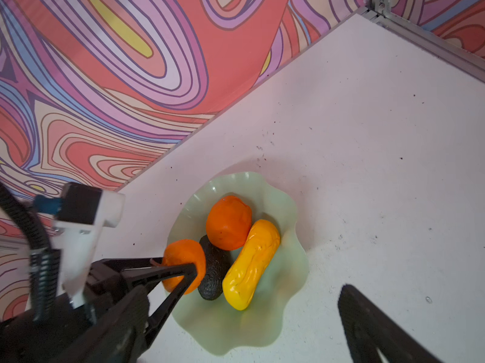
1. Lateral offset, tool tip to the bowl seen at (222, 328)? Answer in millimeters.
Left by 22 mm
2. Lateral offset, tool tip to the orange seen at (229, 222)? Answer in millimeters.
Left by 15 mm
3. Lateral offset, tool tip to the dark bumpy avocado seen at (219, 259)? Answer in millimeters.
Left by 31 mm
4. how far up or down should you move the gripper, in its own frame, to line up on the bowl seen at (222, 328)? Answer in millimeters.
Down by 195 mm
5. If the hand keeps moving straight where it points, how far until the fingertips are level with the orange seen at (229, 222)? Answer in millimeters.
172 mm
